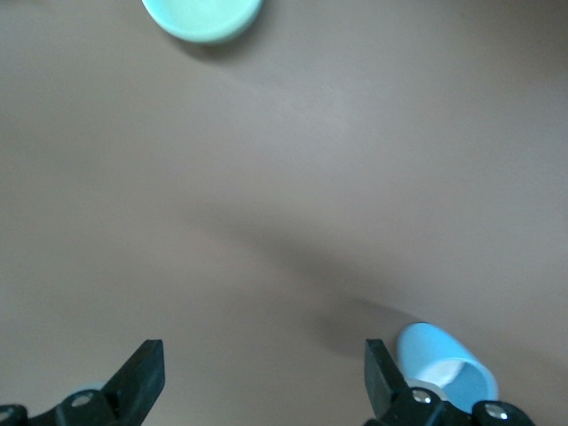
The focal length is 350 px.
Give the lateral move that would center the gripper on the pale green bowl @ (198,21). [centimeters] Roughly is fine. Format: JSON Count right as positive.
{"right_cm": -9}
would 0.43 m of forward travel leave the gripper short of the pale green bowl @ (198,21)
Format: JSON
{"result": false}
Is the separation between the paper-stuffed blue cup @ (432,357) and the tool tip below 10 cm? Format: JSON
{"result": false}
